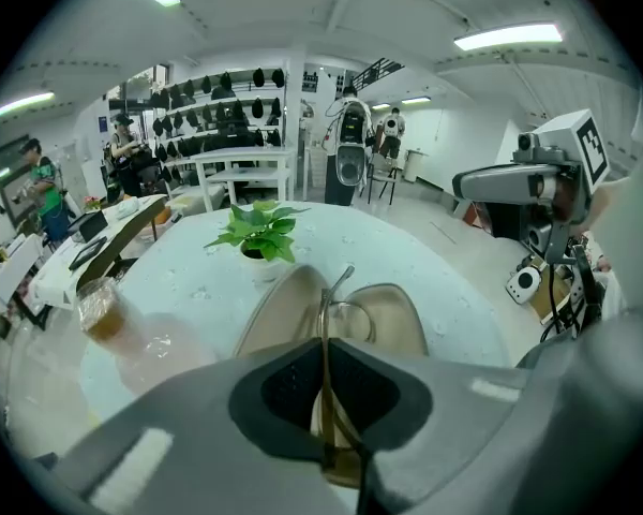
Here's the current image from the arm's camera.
Input: Looking at this photo, what's the depth of the surface at (435, 123)? In metres, please. Round it.
Output: 2.9 metres
Input: From the camera, how far is the surface at (222, 156)? In metres, please. Round it.
Output: 0.9 metres
Input: What's the camera's distance to the surface at (189, 357)? In metres, please. Round it.
Output: 0.1 metres
Input: Verify: the surface at (459, 159) has smaller depth from the camera than the surface at (192, 173). Return a boolean.
Output: false
Input: Is the distance from the camera to the surface at (388, 179) smaller than the distance from the camera to the surface at (206, 223)? Return a boolean.
Output: false
